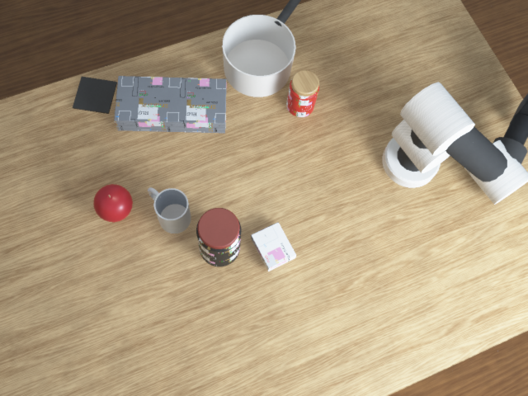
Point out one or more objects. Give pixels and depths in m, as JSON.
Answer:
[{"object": "jar", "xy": [303, 93], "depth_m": 1.321}]

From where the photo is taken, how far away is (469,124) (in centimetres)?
113.1

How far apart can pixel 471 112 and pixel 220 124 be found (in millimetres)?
616

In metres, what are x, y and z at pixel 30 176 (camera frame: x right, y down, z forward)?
(-0.524, -0.047, 1.336)

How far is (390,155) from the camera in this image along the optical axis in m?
1.365

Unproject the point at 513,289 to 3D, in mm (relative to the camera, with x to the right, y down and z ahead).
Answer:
(549, 202, 1307)

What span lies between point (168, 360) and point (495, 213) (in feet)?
2.626

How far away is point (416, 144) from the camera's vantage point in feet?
4.083

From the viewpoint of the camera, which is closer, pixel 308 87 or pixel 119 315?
pixel 119 315

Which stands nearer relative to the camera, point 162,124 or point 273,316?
point 273,316

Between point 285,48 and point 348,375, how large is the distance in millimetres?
782

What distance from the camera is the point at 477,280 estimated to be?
1310mm

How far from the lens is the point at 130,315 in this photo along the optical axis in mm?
1242

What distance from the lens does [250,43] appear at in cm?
148.5

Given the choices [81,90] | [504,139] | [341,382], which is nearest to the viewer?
[341,382]

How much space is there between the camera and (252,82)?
137.6 centimetres

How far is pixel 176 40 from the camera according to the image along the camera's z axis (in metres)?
2.510

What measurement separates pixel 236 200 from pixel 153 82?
33.9cm
